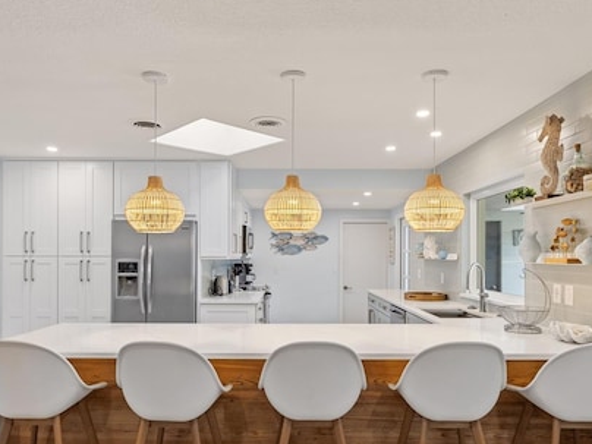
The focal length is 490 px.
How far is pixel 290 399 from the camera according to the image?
201cm

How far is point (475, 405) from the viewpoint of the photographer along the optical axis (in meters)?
2.03

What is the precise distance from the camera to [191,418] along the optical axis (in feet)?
6.65

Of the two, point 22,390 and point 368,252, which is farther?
point 368,252

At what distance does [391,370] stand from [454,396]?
12.6 inches

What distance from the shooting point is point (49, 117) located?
3628mm

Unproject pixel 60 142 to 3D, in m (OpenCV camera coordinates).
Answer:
(-2.08, -0.69, 4.40)

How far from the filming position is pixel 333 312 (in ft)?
25.2

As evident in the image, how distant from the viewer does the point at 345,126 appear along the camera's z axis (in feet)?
12.7

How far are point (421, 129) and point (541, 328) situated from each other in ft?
5.79

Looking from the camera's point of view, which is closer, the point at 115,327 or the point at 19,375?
the point at 19,375

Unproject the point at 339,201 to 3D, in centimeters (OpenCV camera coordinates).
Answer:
(60, -27, 686)

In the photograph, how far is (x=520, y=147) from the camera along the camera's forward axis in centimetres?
354

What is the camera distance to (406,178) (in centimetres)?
577

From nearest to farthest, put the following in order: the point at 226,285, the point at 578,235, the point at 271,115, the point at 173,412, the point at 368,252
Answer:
the point at 173,412 → the point at 578,235 → the point at 271,115 → the point at 226,285 → the point at 368,252

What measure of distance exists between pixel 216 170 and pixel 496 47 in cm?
326

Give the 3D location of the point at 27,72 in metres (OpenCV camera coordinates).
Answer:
(-1.47, -0.81, 2.75)

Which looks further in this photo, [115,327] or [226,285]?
[226,285]

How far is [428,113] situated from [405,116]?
0.16m

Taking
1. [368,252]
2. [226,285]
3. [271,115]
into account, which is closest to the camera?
[271,115]

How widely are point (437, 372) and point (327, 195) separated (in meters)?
4.32

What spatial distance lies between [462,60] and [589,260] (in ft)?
3.97

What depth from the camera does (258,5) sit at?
203cm
